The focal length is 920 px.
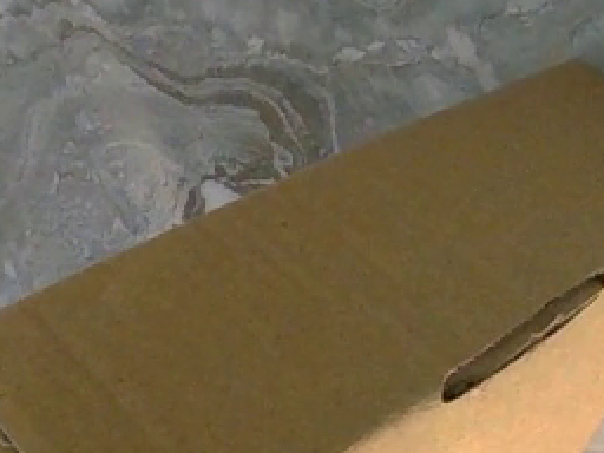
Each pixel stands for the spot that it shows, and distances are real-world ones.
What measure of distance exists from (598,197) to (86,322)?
0.274 feet

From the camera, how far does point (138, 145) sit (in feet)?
1.02

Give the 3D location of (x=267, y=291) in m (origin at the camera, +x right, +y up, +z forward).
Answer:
(-0.004, -0.008, 0.116)

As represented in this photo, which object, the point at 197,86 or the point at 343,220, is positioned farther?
the point at 197,86

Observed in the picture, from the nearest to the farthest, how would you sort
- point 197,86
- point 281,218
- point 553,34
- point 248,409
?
point 248,409, point 281,218, point 553,34, point 197,86

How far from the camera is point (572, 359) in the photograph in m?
0.15

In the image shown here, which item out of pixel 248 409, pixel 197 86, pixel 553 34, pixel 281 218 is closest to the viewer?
pixel 248 409

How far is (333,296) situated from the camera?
0.12 metres

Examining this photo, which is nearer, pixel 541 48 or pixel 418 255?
pixel 418 255

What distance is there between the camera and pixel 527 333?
126mm

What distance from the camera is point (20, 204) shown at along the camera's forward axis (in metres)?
0.39

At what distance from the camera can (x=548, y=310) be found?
0.13 metres

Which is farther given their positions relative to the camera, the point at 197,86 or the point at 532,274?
the point at 197,86

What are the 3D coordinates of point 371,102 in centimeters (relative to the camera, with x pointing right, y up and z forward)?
(1.6, 3.0, 23.0)

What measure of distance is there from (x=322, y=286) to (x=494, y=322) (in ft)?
0.07

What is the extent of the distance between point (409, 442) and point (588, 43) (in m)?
0.10

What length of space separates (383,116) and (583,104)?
0.06 m

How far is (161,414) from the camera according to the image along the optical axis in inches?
3.84

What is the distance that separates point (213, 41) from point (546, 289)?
0.520 feet

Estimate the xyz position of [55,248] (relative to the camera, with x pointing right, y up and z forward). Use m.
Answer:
(-0.104, -0.010, 0.381)

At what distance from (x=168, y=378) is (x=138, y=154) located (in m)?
0.22

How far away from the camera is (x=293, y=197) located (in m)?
0.13

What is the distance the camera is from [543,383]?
142 millimetres
